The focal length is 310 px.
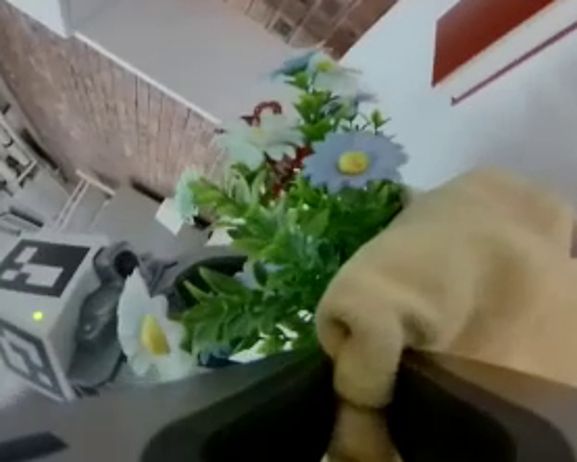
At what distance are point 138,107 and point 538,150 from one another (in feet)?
4.775

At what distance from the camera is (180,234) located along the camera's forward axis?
7.960 feet

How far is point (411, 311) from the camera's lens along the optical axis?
0.102 meters

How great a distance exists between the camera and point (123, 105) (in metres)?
1.307

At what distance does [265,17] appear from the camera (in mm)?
633

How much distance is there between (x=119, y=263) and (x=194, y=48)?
47.3 cm

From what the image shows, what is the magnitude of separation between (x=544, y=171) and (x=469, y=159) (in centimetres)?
7.8

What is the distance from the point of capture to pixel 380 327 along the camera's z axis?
0.099 meters

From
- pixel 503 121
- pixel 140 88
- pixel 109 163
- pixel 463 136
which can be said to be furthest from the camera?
pixel 109 163

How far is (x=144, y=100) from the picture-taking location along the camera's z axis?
120.6 centimetres

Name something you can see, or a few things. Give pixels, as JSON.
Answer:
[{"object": "yellow cloth", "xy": [498, 279]}]

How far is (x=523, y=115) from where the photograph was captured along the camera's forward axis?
198mm

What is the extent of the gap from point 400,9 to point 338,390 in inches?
21.25

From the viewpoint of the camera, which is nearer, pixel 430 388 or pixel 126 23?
pixel 430 388

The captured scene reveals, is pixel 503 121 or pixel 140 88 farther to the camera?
pixel 140 88

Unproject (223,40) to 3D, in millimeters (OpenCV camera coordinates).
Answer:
(-136, -357, 545)

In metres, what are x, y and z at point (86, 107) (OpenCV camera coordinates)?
(-1.082, -0.608, 1.500)

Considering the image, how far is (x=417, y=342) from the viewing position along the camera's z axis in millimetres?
103
